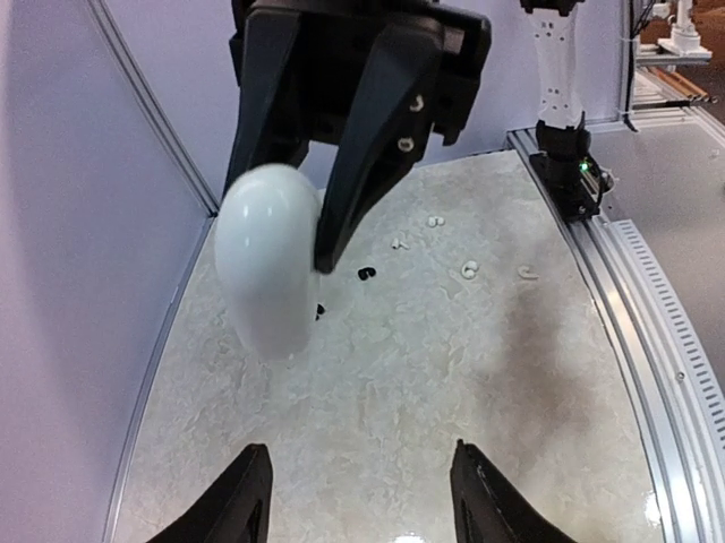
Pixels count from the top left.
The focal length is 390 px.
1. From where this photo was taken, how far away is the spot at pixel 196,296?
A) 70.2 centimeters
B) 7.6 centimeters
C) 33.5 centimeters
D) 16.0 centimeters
A
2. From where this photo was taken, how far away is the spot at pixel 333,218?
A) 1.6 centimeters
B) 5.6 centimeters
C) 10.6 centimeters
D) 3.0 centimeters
C
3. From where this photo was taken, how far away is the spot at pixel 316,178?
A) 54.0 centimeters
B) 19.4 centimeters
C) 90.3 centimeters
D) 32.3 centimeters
C
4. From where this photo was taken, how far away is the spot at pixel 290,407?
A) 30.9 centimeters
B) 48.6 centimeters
B
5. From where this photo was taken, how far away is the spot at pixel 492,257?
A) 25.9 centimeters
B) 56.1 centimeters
B
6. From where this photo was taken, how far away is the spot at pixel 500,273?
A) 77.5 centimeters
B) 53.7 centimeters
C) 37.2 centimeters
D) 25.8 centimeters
B
